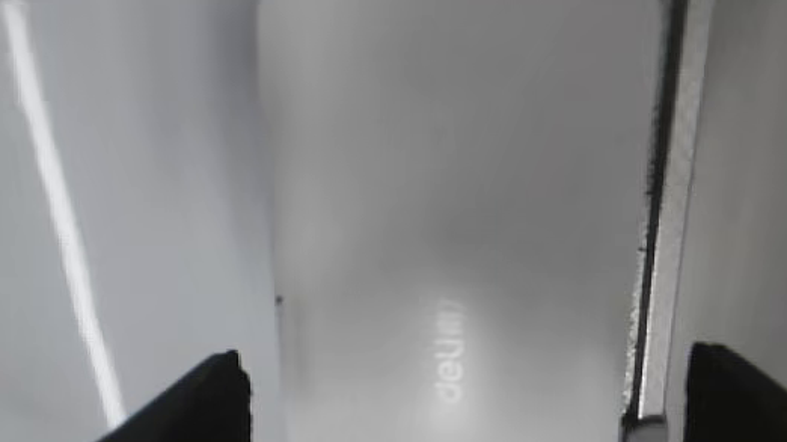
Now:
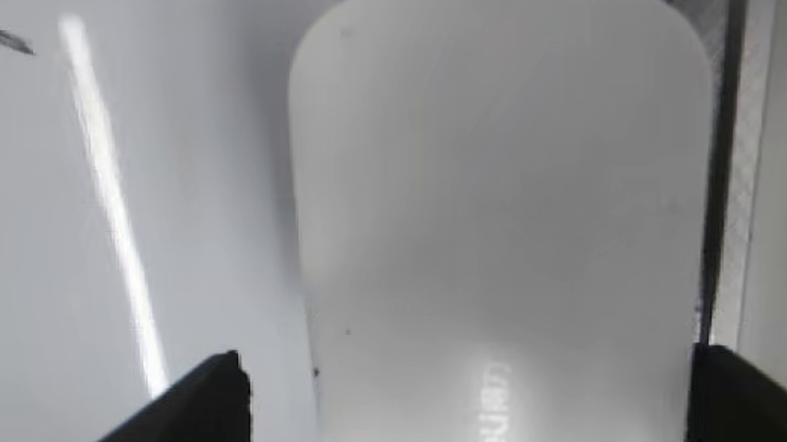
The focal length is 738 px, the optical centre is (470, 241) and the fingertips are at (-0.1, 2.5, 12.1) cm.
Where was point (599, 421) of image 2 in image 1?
[549, 345]
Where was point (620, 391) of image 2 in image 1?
[570, 318]
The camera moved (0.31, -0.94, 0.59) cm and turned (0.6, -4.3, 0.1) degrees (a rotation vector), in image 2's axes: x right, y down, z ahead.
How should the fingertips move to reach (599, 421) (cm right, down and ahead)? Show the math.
In image 1: (549, 345)
Lens distortion: small
Without the rotation = (549, 345) rotated by (-0.6, 4.3, -0.1) degrees = (606, 354)
Parallax in y = 354 - 421 = -67 px
Pixels from centre = 354 - 241 = 113 px
Depth = (focal length * move down - pixels from centre * move ahead) / parallax = (738 * (-0.94) - 113 * 0.59) / (-67) = (-693.72 - 66.67) / (-67) = -760.39 / (-67) = 11.3 cm
Right of the camera = (x - centre x) * depth / focal length = (599 - 470) * 11.3 / 738 = 2.0 cm
Down from the camera = (y - centre y) * depth / focal length = (421 - 241) * 11.3 / 738 = 2.8 cm
From the fingertips = (right, down, depth) - fingertips = (2.0, 2.8, 11.3) - (-0.1, 2.5, 12.1) = (2.1, 0.3, -0.8) cm
Between the fingers? maybe
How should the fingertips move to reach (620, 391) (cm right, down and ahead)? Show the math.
In image 1: (570, 318)
Lens distortion: small
Without the rotation = (570, 318) rotated by (-0.6, 4.3, -0.1) degrees = (627, 327)
Parallax in y = 327 - 391 = -64 px
Pixels from centre = 327 - 241 = 86 px
Depth = (focal length * move down - pixels from centre * move ahead) / parallax = (738 * (-0.94) - 86 * 0.59) / (-64) = (-693.72 - 50.74) / (-64) = -744.46 / (-64) = 11.6 cm
Right of the camera = (x - centre x) * depth / focal length = (620 - 470) * 11.6 / 738 = 2.4 cm
Down from the camera = (y - centre y) * depth / focal length = (391 - 241) * 11.6 / 738 = 2.4 cm
From the fingertips = (right, down, depth) - fingertips = (2.4, 2.4, 11.6) - (-0.1, 2.5, 12.1) = (2.5, -0.1, -0.5) cm
Between the fingers? maybe
